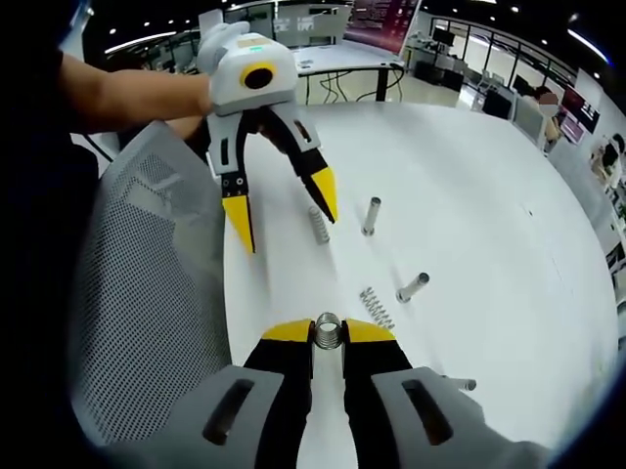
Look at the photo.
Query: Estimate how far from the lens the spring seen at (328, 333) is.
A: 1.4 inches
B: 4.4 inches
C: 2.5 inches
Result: B
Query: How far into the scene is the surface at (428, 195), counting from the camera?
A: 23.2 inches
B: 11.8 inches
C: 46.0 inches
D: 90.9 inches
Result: B
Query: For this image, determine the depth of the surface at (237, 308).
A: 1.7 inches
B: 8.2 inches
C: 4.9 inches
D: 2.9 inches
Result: B
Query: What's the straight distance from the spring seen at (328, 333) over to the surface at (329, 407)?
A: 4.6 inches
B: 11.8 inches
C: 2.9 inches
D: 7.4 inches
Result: A
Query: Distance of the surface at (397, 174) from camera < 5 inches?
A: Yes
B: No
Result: B
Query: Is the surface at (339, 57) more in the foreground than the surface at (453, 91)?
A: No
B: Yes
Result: B
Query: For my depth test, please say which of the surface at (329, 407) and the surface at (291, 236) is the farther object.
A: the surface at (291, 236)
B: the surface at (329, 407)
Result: A
